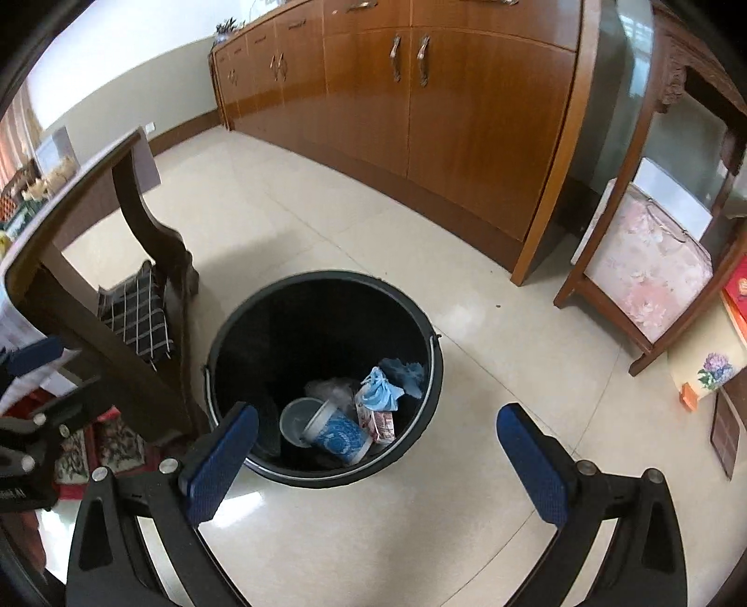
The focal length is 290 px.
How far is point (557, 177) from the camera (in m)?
0.407
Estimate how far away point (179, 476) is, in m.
0.057
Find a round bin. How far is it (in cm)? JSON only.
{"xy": [315, 325], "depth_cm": 39.2}
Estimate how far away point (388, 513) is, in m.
0.374
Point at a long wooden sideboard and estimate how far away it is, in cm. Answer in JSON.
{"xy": [452, 106], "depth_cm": 48.2}
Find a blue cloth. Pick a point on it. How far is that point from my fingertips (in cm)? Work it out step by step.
Where the fingertips would meet: at (378, 401), depth ≈ 12.9 cm
Blue cloth: at (377, 392), depth ≈ 40.9 cm
Ahead = object depth - fingertip depth = 40.9 - 12.9 = 28.0 cm
Right of the fingertips ≈ 0.1 cm
Down from the fingertips ≈ 6.7 cm
Straight-line distance = √(ahead² + right² + down²) = √(28.0² + 0.1² + 6.7²) = 28.8 cm
